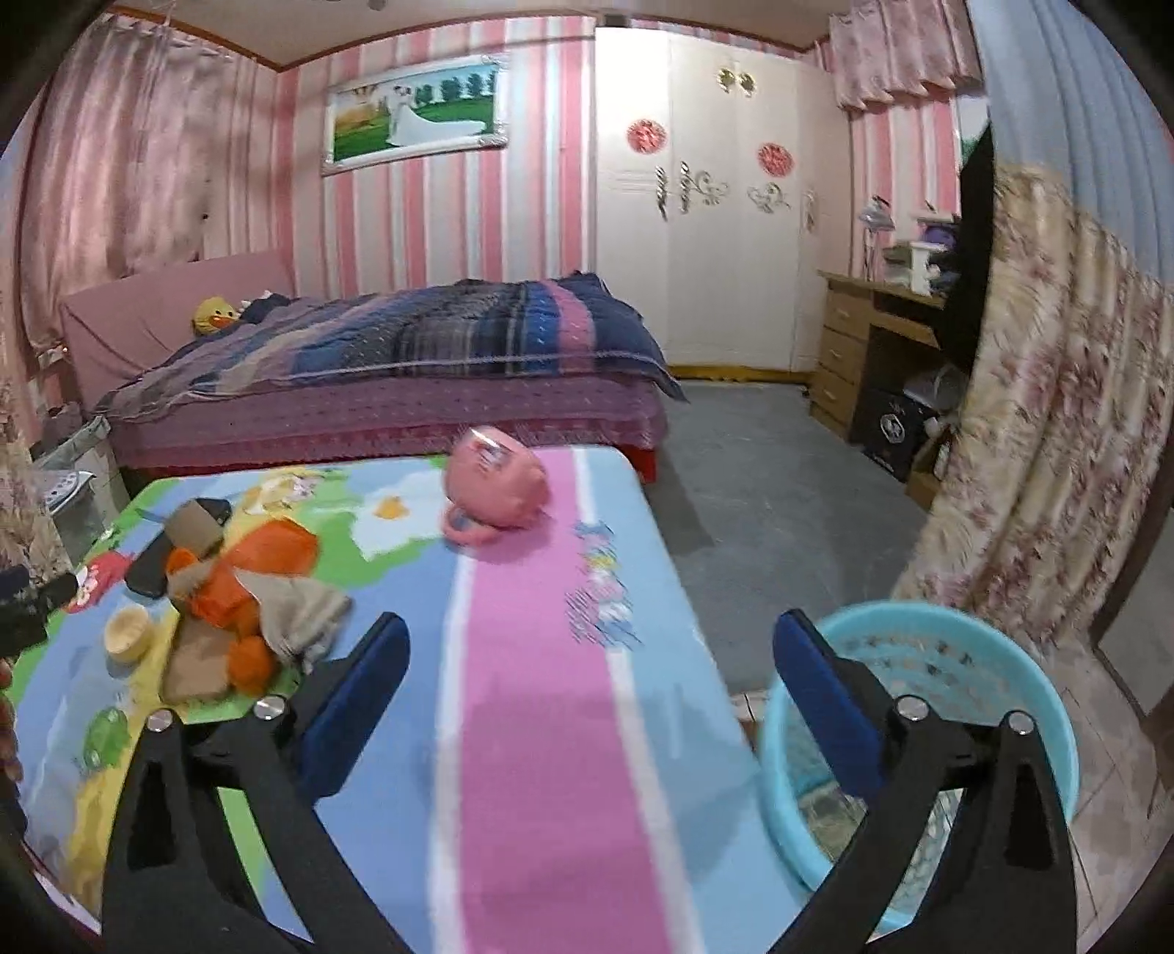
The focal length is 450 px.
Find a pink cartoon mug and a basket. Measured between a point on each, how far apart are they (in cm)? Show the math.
Pink cartoon mug: pixel (495, 481), depth ~ 36.1 cm
Basket: pixel (939, 654), depth ~ 26.0 cm
Difference in the image plane ~ 38.1 cm
Depth difference = 36.1 - 26.0 = 10.1 cm
Straight-line distance = sqrt(difference in the image plane**2 + depth difference**2) = sqrt(38.1**2 + 10.1**2) = 39.4 cm
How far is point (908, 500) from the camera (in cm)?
137.4
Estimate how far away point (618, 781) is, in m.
0.20
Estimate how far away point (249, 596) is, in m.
0.26
